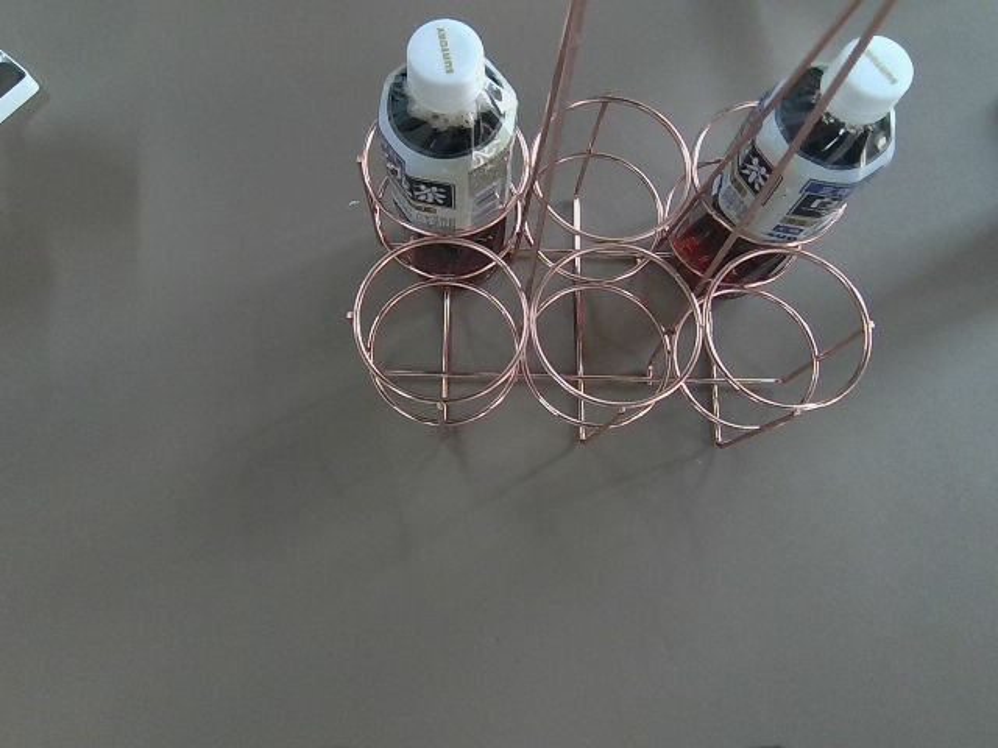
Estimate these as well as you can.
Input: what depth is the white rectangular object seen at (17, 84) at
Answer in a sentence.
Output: The distance from the camera to the white rectangular object seen at (17, 84) is 20 inches.
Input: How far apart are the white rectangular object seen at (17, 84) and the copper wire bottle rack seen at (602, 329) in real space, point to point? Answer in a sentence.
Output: The white rectangular object seen at (17, 84) and the copper wire bottle rack seen at (602, 329) are 17 inches apart.
